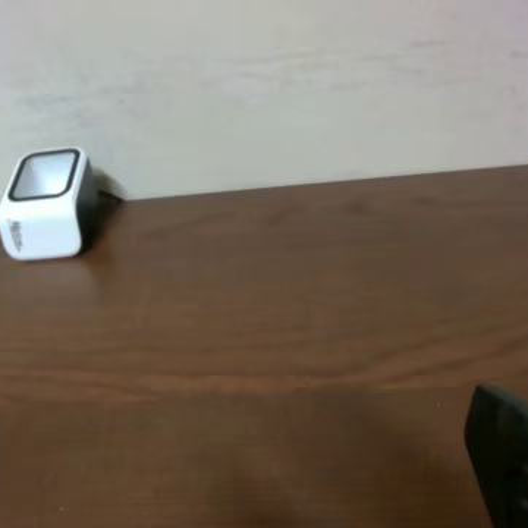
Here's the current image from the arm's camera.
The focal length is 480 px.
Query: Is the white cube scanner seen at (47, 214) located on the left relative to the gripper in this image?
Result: yep
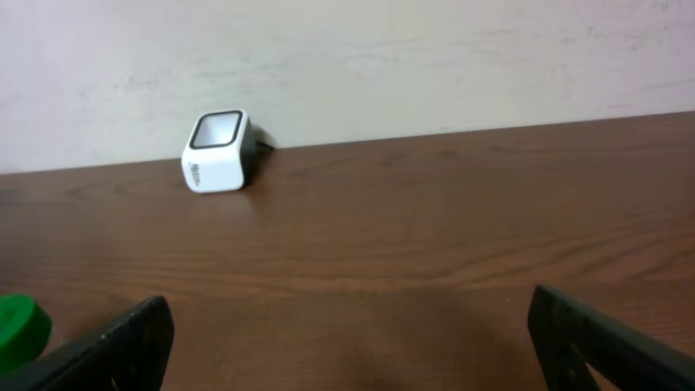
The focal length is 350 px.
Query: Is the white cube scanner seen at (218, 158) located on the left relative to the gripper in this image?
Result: yep
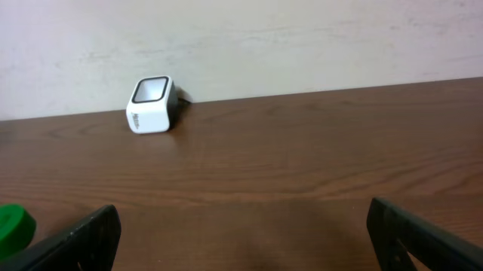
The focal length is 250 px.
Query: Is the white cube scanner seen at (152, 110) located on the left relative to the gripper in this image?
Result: yep
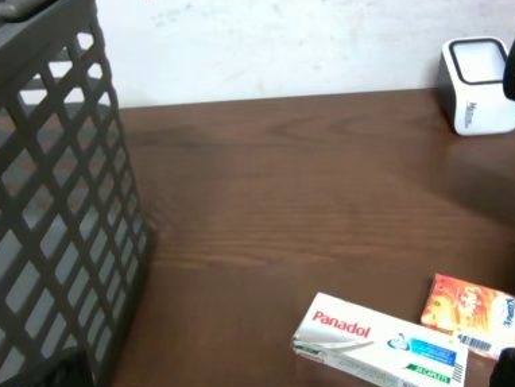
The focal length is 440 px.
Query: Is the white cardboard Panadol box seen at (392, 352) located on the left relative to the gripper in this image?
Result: nope
